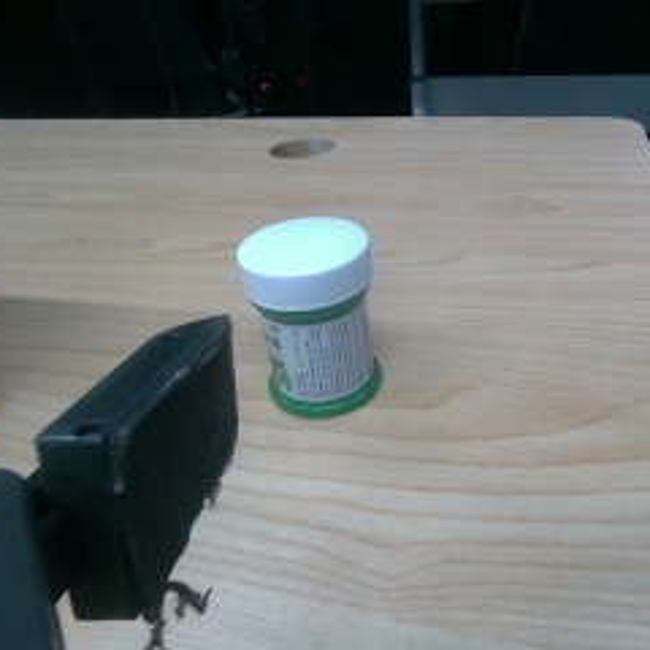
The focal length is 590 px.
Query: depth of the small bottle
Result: 17.0 centimetres.
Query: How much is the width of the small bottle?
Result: 3.1 centimetres.
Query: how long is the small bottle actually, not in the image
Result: 6.4 centimetres.
